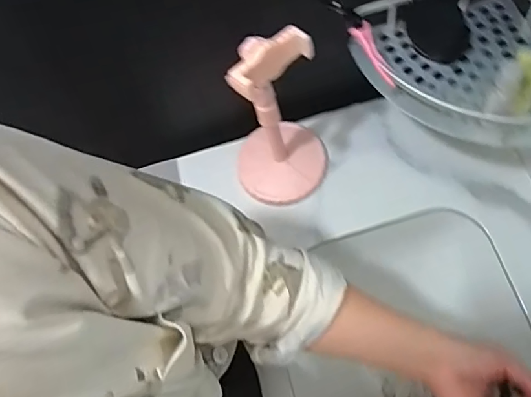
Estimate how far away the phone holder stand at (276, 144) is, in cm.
52.9
